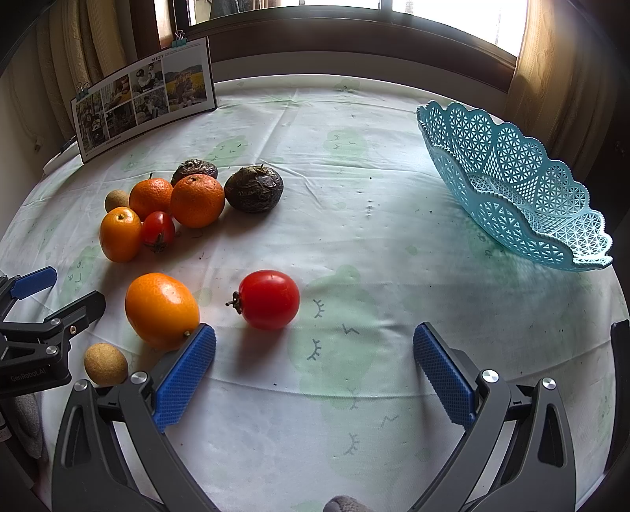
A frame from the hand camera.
is the small tomato @ (158, 230) closer than 11cm to the camera
True or false?
Answer: False.
is the big orange @ (162, 309) closer than 5cm to the camera
True or false?
Answer: False.
is the red tomato @ (269, 299) closer than 5cm to the camera
True or false?
Answer: False.
is the blue lattice basket @ (512, 185) closer than 32cm to the camera
True or false?
Answer: True.
